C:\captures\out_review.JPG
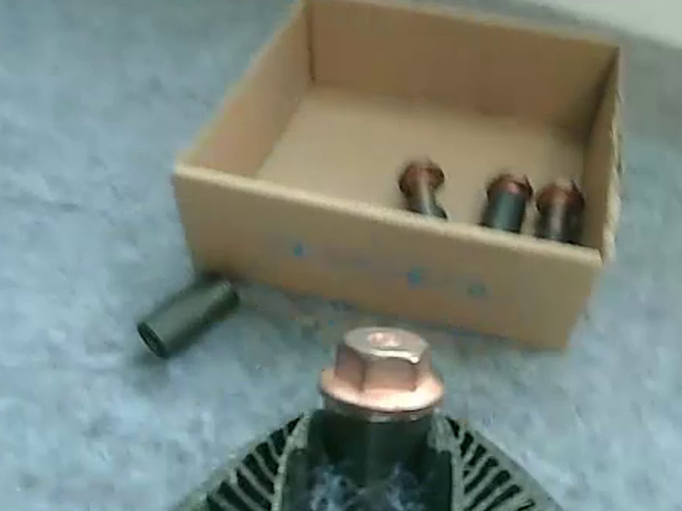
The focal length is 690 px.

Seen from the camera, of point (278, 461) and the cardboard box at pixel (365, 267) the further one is the cardboard box at pixel (365, 267).
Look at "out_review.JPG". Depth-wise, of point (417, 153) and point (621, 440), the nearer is point (621, 440).
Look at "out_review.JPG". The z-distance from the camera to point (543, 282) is 9 inches.
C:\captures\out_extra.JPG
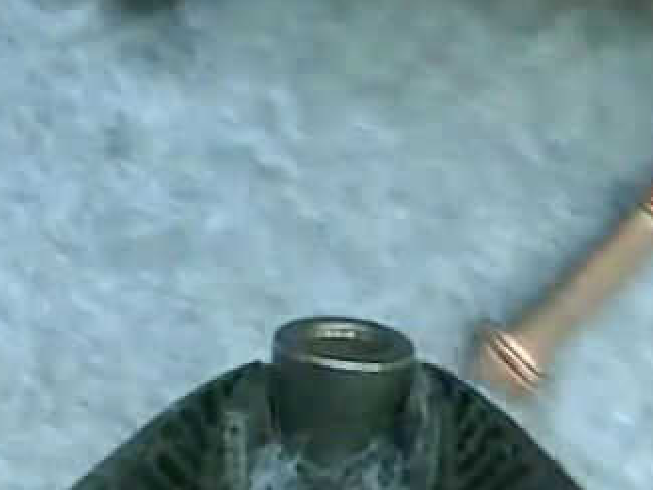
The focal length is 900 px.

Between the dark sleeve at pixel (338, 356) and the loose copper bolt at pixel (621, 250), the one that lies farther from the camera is the loose copper bolt.
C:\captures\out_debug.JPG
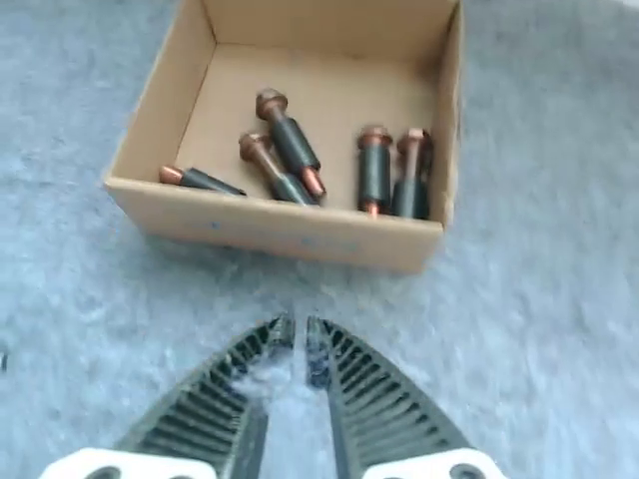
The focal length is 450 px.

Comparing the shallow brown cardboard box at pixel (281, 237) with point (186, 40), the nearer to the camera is the shallow brown cardboard box at pixel (281, 237).
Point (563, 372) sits 8 inches from the camera.
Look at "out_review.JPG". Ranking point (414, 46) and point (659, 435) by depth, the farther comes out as point (414, 46).
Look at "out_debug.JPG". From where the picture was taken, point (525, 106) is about 11 inches away.
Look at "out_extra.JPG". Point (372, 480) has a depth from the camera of 4 inches.
